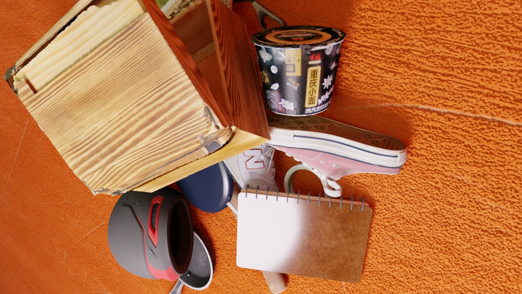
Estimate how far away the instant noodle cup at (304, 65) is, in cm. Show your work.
Edge pixels: (251, 37), (345, 37)
True size ≈ 14.4 cm
Apparent size = 345 - 251 = 94 px
Focal length ≈ 370 px
Depth = focal length * true size / apparent size = 370 * 14.4 / 94 = 56.7 cm
